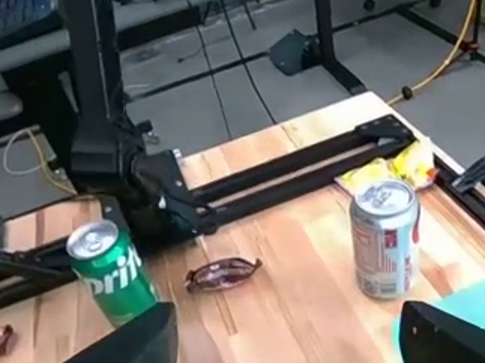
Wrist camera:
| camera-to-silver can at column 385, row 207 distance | 44.4 centimeters |
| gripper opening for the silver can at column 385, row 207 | 6.0 centimeters |
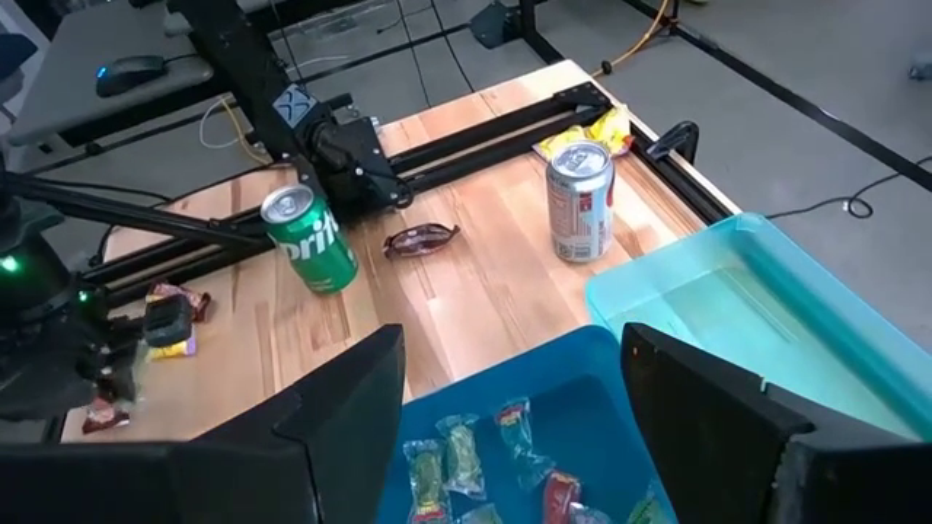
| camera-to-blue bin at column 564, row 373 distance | 42.5 centimeters |
